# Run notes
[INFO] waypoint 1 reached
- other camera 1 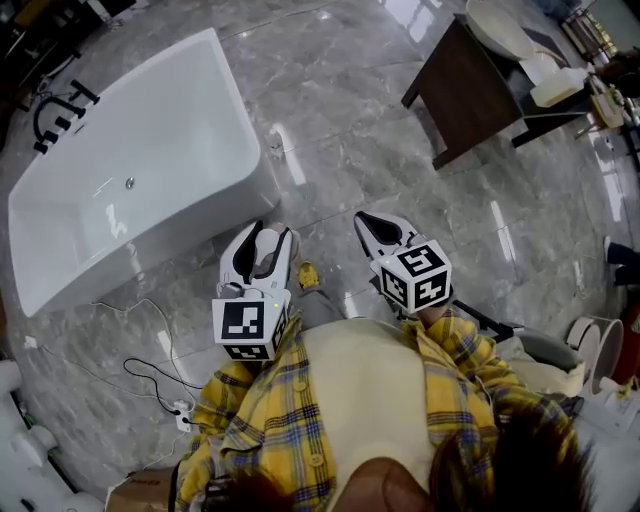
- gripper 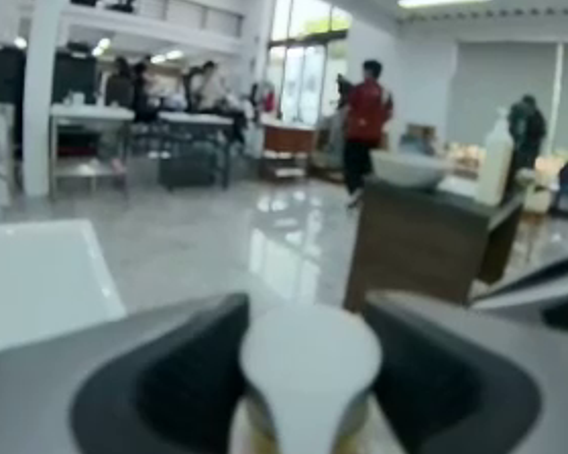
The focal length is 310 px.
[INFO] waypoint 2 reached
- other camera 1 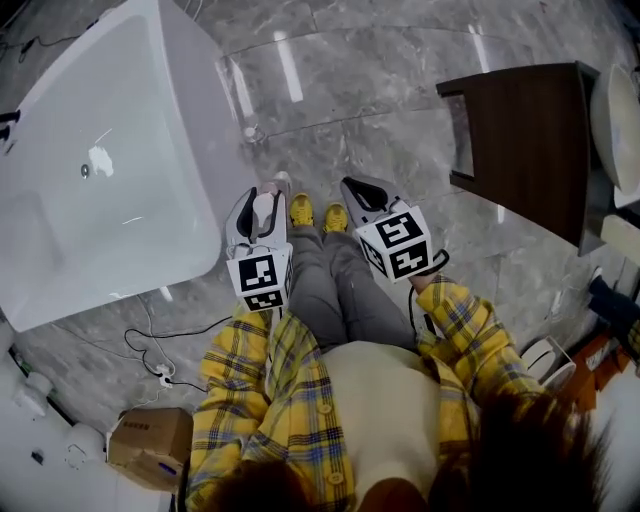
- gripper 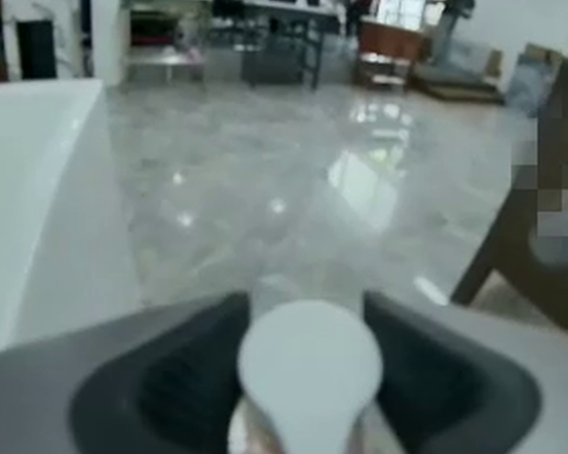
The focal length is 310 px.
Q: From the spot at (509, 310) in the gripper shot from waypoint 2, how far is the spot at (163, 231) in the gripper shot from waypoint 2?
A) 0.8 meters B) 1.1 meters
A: B
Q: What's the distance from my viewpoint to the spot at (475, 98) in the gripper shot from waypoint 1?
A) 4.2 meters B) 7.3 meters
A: A
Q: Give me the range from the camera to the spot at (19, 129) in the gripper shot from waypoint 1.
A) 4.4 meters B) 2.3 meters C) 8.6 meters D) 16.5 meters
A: B
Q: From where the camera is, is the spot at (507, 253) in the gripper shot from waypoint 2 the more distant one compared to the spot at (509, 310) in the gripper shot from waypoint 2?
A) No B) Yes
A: A
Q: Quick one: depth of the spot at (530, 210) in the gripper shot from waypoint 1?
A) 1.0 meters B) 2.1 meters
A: B
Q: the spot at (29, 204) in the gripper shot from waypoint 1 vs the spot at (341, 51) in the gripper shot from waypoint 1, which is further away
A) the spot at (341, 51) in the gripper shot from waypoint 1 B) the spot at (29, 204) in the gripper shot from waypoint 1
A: A
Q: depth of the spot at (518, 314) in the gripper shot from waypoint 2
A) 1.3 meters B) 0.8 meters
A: B
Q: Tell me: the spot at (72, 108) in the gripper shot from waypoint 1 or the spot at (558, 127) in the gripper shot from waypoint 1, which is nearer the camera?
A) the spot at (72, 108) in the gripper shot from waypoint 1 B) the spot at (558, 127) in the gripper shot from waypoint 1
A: A
